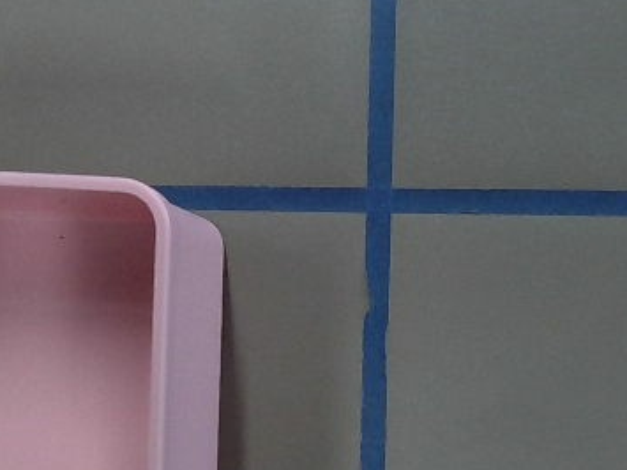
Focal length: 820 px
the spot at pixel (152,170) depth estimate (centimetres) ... 34.3
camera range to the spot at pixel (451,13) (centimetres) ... 32.7
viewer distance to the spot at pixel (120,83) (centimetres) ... 34.5
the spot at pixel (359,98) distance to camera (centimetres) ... 33.2
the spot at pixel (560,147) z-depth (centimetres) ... 32.2
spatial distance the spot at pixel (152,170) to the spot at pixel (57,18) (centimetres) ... 7.7
